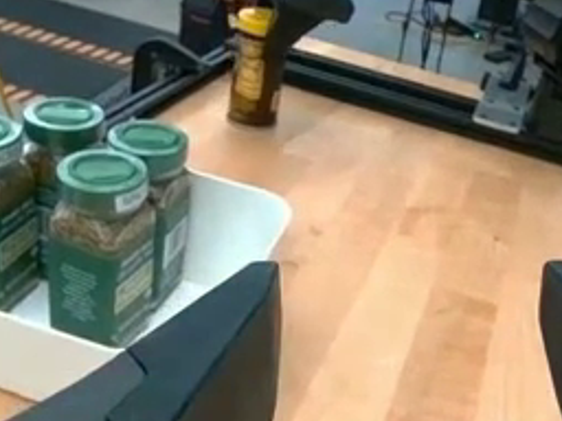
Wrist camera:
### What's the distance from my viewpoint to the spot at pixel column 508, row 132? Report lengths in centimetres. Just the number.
73.0

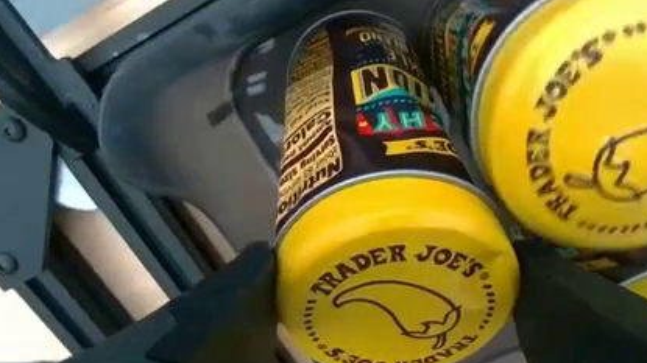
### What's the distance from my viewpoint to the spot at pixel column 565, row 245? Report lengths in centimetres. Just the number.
8.7

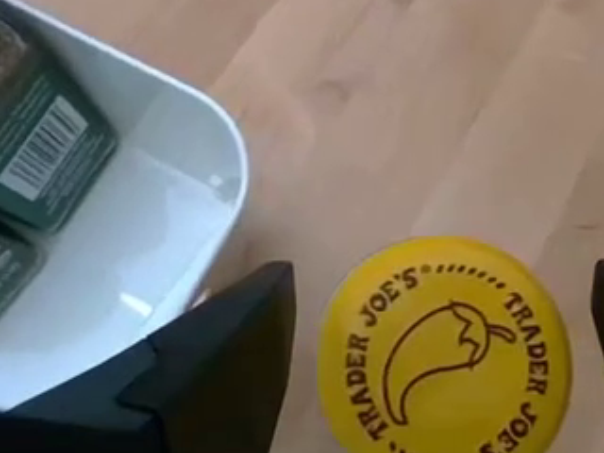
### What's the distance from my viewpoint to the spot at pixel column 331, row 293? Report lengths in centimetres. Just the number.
22.2

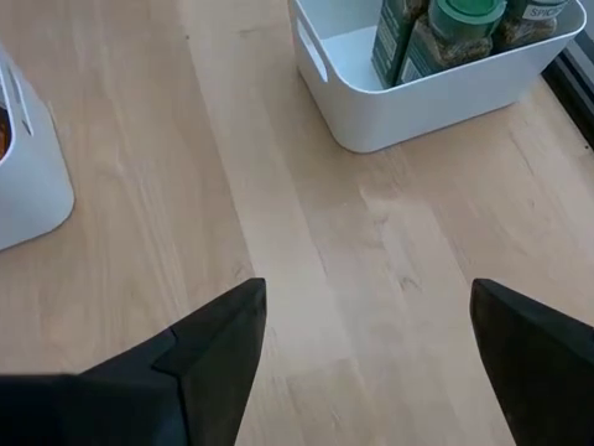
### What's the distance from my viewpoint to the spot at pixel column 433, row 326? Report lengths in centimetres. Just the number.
26.5

